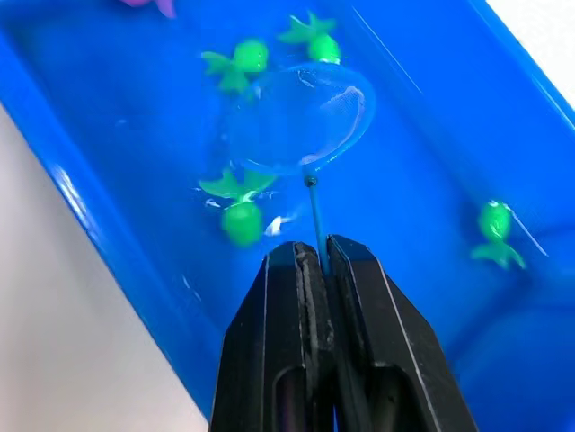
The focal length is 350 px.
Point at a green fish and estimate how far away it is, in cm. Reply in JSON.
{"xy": [496, 213], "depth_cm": 19.4}
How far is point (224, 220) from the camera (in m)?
0.162
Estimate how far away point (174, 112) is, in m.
0.173
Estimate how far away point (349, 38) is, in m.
0.204
